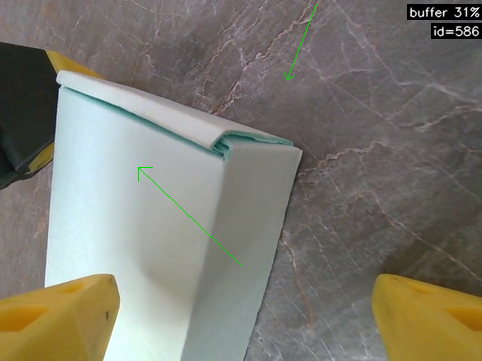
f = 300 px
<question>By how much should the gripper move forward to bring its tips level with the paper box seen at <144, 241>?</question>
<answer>1.1 centimeters.</answer>
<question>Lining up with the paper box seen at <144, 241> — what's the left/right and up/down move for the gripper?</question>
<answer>Left: 3.4 centimeters / up: 1.1 centimeters.</answer>
